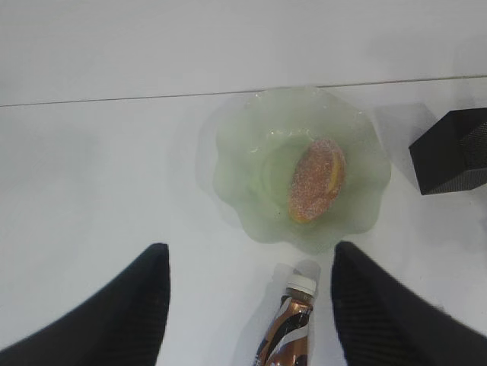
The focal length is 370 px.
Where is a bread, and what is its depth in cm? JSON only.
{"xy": [316, 181], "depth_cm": 44.7}
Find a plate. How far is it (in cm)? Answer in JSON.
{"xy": [237, 171], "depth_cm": 48.6}
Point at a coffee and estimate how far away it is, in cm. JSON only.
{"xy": [288, 332], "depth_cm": 40.8}
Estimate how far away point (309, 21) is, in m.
0.597
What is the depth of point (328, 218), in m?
0.472
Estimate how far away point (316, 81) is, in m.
0.564
